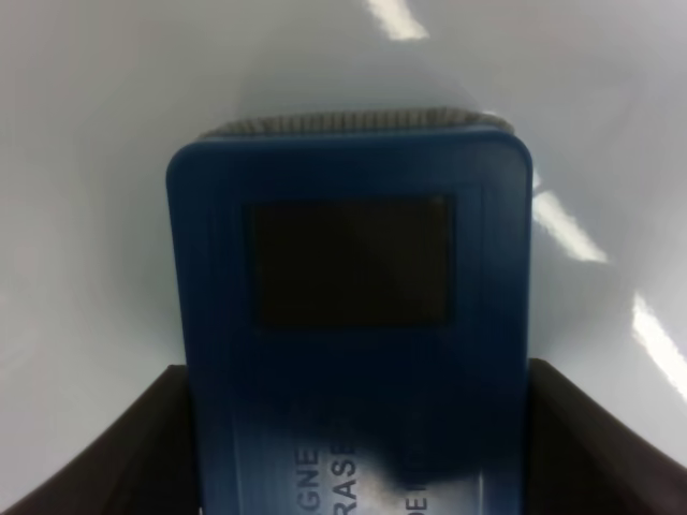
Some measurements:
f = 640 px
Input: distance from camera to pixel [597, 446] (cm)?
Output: 8.4 cm.
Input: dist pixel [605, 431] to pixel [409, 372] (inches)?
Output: 1.1 in.
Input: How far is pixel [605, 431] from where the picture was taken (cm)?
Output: 8.7 cm.
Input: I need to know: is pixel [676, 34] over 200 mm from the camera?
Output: No.
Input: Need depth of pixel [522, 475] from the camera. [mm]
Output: 103 mm.
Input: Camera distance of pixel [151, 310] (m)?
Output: 0.119 m.
